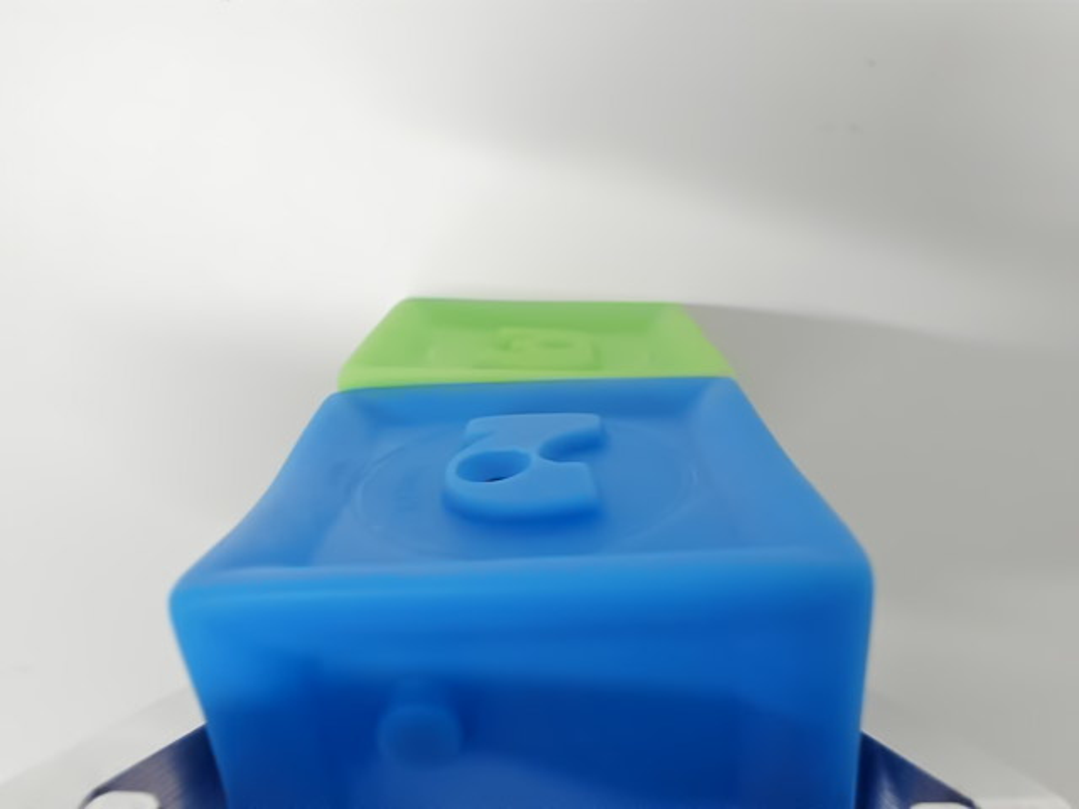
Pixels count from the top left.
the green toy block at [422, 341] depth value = 136 mm.
